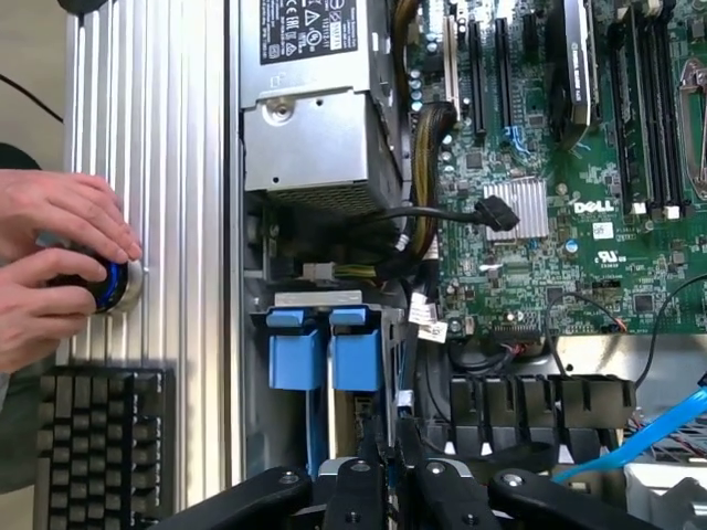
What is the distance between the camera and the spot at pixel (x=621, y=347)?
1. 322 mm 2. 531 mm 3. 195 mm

1. 322 mm

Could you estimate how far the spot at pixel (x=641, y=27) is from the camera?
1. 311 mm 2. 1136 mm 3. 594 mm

1. 311 mm

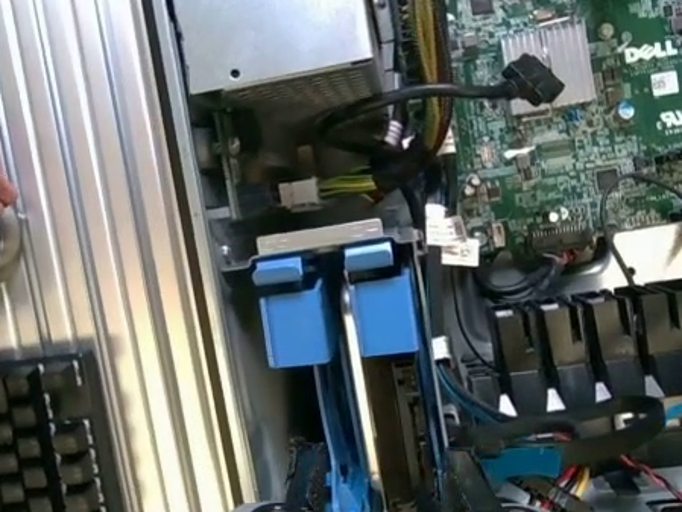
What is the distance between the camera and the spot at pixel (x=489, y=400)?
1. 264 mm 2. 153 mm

1. 264 mm

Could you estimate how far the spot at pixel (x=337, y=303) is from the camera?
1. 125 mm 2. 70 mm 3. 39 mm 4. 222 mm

4. 222 mm

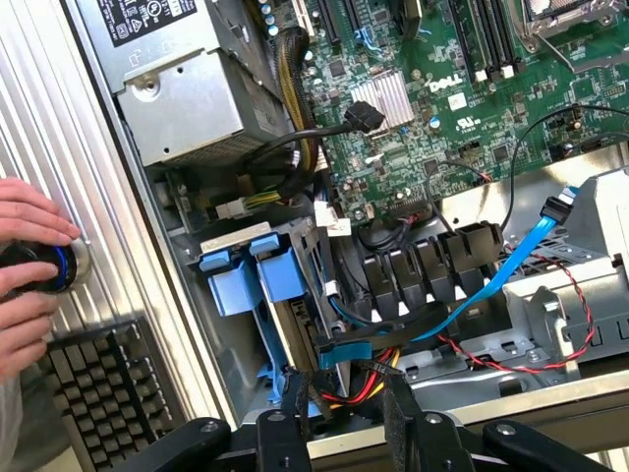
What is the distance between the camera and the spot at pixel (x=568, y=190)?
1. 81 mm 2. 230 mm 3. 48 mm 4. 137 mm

2. 230 mm

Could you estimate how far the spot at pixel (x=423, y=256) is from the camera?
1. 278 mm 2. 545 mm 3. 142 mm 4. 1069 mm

1. 278 mm

